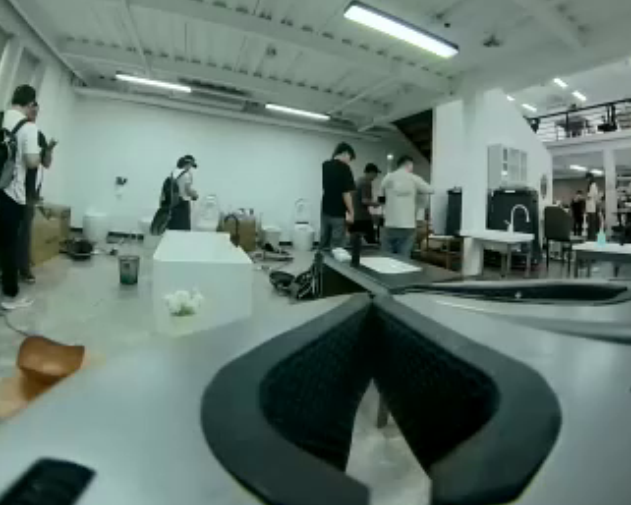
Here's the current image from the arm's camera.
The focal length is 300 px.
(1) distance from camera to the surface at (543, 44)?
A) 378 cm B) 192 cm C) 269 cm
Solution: B) 192 cm
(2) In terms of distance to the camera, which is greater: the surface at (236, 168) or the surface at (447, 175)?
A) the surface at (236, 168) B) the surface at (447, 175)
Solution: A) the surface at (236, 168)
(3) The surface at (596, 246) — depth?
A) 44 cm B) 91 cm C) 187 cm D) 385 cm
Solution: C) 187 cm
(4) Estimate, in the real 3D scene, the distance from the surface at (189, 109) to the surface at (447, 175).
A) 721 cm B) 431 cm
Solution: B) 431 cm
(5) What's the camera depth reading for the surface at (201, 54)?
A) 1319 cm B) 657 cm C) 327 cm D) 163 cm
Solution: C) 327 cm
